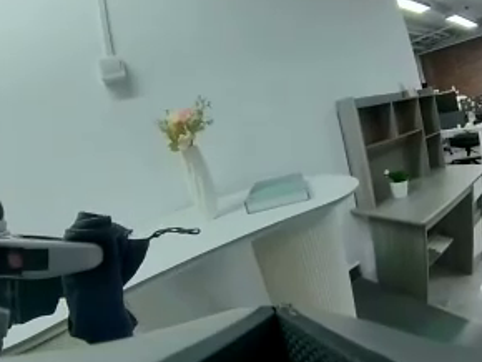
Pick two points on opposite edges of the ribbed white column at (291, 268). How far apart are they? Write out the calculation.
Physical size ≈ 24.5 cm
Endpoints: (262, 273), (344, 260)
Size in pixels = √((344 − 262)² + (273 − 260)²) = 83 px
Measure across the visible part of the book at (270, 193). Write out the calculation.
Physical size ≈ 16.6 cm
Endpoints: (246, 200), (308, 184)
Size in pixels = √((308 − 246)² + (200 − 184)²) = 64 px
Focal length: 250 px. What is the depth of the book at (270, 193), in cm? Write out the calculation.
Distance = focal length × physical size ÷ size in pixels = 250 × 16.6 ÷ 64 = 64.8 cm
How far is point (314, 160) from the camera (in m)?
1.236
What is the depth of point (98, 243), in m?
0.212
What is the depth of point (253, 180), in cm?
107.8
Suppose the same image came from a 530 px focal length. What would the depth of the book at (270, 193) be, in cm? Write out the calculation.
Distance = focal length × physical size ÷ size in pixels = 530 × 16.6 ÷ 64 = 137.5 cm
